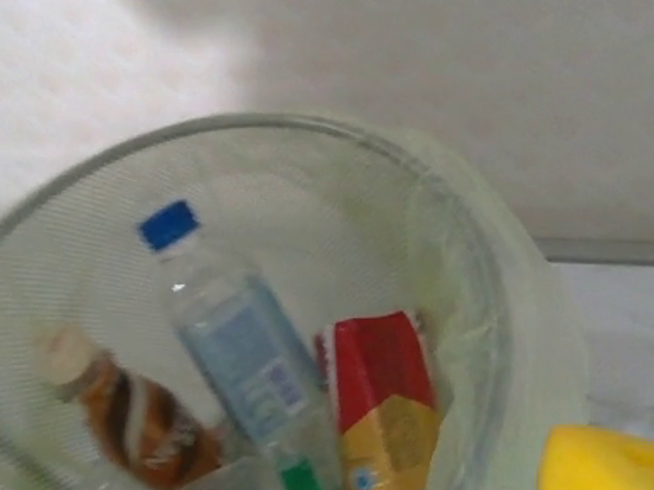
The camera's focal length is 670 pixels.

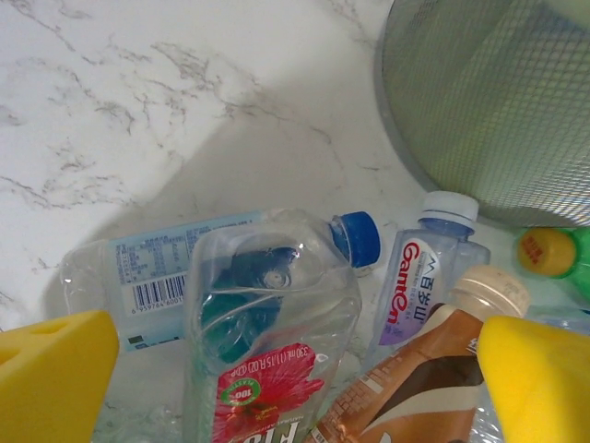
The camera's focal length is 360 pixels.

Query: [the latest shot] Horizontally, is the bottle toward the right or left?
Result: right
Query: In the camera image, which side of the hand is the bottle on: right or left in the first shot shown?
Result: left
